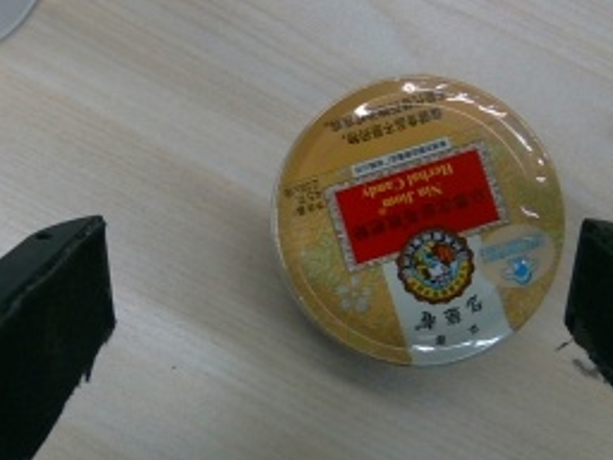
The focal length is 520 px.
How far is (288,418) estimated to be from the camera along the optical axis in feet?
0.479

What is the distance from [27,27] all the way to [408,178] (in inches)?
4.61

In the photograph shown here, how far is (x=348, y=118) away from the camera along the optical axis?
0.409ft

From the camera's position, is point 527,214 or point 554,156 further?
point 554,156

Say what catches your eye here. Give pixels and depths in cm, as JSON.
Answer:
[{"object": "tin", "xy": [417, 219], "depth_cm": 12.5}]

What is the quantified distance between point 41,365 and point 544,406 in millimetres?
132

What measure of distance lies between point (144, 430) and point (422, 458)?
77 mm

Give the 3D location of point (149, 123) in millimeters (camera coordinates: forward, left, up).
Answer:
(147, 45, 31)

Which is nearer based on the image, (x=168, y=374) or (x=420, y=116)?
(x=420, y=116)

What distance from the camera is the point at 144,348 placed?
0.476 feet

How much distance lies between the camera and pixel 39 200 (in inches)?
5.72

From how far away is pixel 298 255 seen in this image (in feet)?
0.405

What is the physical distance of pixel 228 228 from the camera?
147 millimetres

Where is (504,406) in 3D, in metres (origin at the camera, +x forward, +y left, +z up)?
(0.148, -0.055, -0.049)

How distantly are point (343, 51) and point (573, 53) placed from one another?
67 millimetres

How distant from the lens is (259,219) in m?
0.147

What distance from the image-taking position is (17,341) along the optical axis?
6.5cm

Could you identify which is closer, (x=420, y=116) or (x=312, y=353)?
(x=420, y=116)
